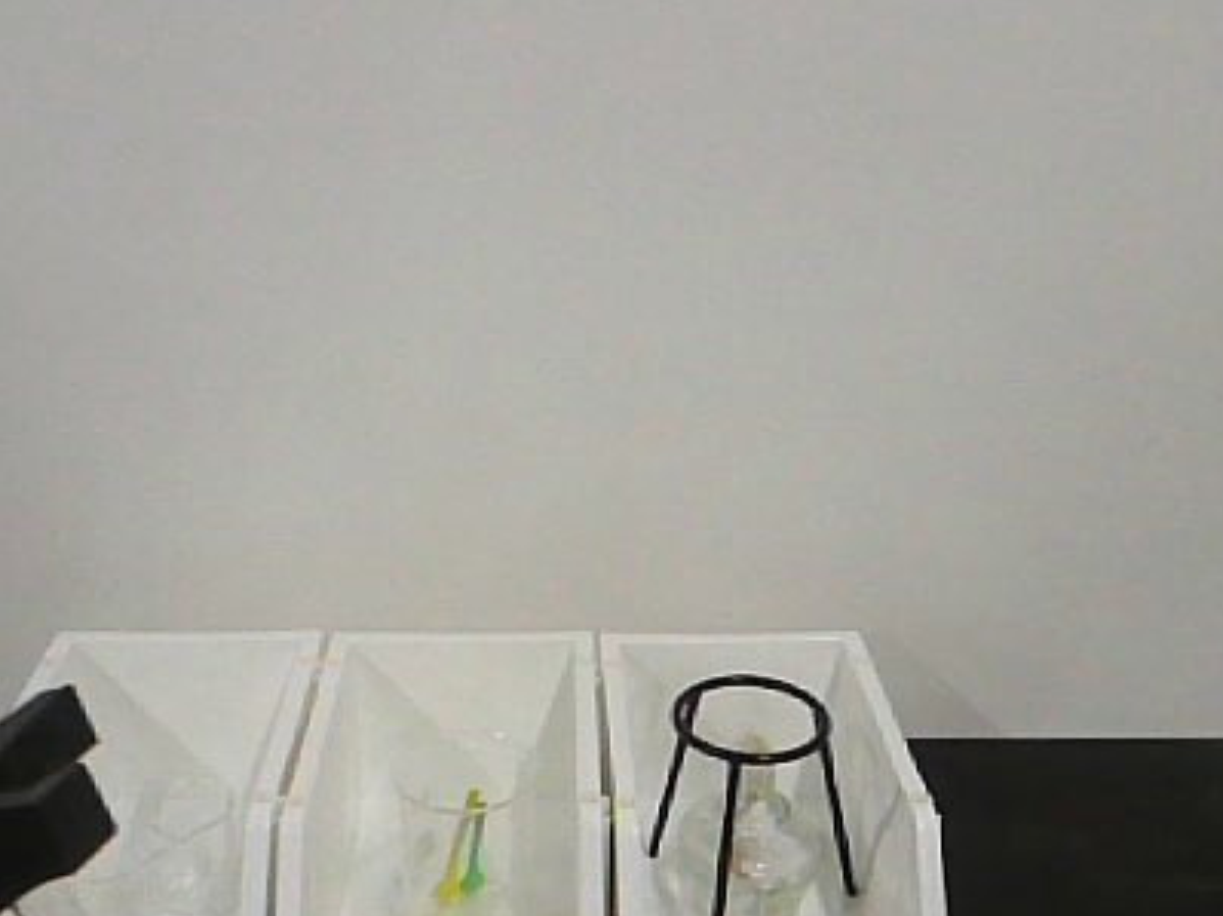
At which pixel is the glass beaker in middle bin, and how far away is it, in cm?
(436, 791), 90.5 cm
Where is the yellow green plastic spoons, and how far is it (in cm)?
(464, 874), 82.2 cm
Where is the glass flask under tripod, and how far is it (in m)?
(746, 862), 0.814 m
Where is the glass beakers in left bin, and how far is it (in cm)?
(185, 804), 90.3 cm
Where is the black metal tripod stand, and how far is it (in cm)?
(685, 709), 88.5 cm
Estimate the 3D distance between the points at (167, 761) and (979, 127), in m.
0.597
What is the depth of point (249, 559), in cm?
92.9
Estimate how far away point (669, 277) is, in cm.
86.4
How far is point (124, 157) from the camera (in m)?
0.836
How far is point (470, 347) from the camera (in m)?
0.880
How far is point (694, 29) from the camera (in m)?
0.806
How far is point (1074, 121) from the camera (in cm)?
83.7
